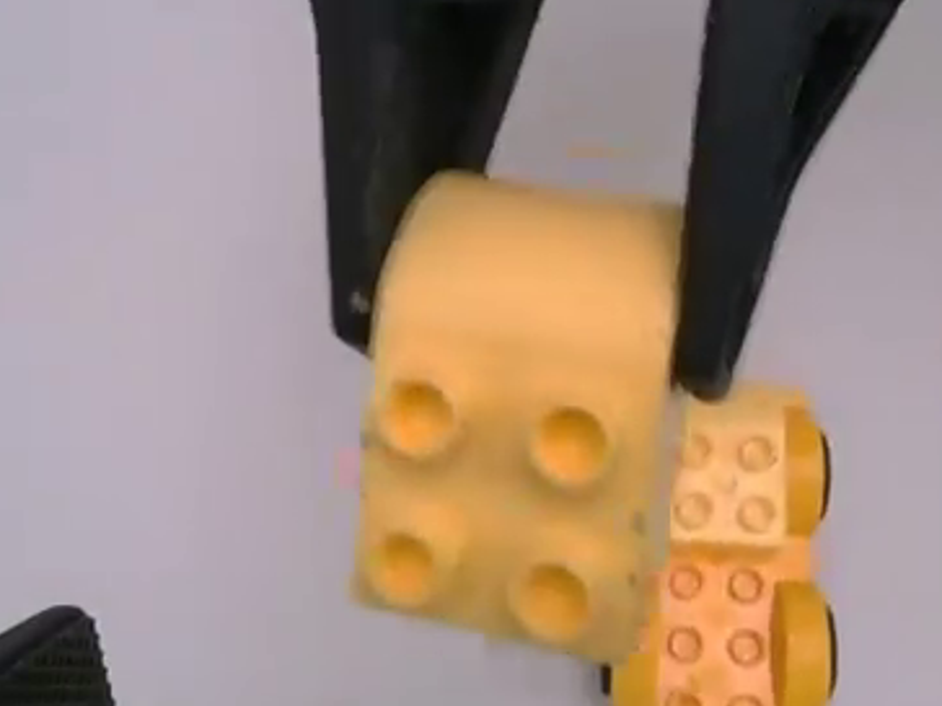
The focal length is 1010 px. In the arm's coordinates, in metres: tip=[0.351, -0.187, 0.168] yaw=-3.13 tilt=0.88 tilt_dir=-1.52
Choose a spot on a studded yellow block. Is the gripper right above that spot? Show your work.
Studded yellow block: pixel (518, 435)
Spot straight below the gripper: (597, 663)
Offset right in the picture ≈ -0.008 m
Offset up in the picture ≈ 0.022 m
Picture right, in the arm's axes = (cos(yaw), sin(yaw)) = (cos(-3.13), sin(-3.13)) = (-1.000, -0.012)
Picture up, in the arm's axes = (-sin(yaw), cos(yaw)) = (0.012, -1.000)
Move = offset right · picture right + offset up · picture up = -0.008 · (-1.000, -0.012) + 0.022 · (0.012, -1.000) = (0.008, -0.022) m
Goal = tip + move = (0.351, -0.187) + (0.008, -0.022) = (0.359, -0.209) m
Distance to move = √(0.008² + (-0.022)²) = 0.023 m
Lined up (within 0.02 m)? 0.023 ≥ 0.02, so no
